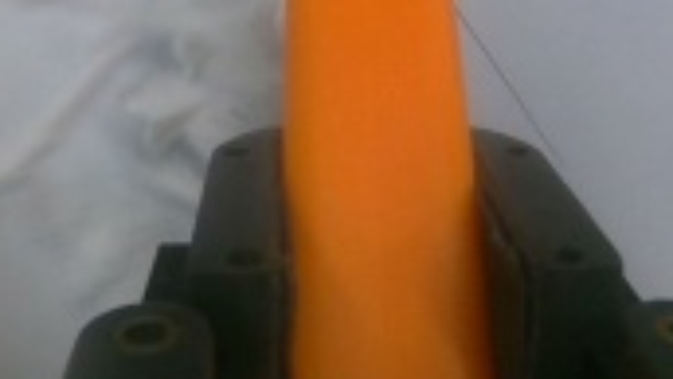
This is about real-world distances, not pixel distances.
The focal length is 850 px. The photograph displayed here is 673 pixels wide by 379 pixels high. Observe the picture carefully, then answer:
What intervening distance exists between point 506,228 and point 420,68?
0.020m

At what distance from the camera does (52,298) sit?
0.150m

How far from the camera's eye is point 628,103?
0.624 feet

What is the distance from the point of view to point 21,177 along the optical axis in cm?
15.8

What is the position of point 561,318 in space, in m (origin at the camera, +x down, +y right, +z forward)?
(0.011, 0.020, 0.076)

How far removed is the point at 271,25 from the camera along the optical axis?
0.597 feet

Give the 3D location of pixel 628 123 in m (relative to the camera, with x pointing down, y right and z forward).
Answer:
(-0.015, 0.063, 0.188)

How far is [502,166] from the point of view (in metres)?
0.096

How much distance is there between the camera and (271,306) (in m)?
0.077

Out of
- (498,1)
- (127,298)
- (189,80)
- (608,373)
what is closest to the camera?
(608,373)

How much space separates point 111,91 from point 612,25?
11.5 cm

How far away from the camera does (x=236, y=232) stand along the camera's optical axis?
0.083 m

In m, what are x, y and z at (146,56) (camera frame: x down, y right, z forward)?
(-0.028, -0.039, 0.173)

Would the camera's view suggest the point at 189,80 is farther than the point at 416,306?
Yes

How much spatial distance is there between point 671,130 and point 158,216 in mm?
112

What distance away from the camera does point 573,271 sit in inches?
2.97

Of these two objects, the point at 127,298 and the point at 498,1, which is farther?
the point at 498,1

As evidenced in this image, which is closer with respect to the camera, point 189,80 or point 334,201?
point 334,201

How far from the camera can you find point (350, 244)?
0.086 meters

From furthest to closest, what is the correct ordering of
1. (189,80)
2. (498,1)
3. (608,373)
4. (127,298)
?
(498,1) > (189,80) > (127,298) > (608,373)

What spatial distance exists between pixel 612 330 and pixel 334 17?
4.3 cm

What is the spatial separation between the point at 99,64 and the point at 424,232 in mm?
106
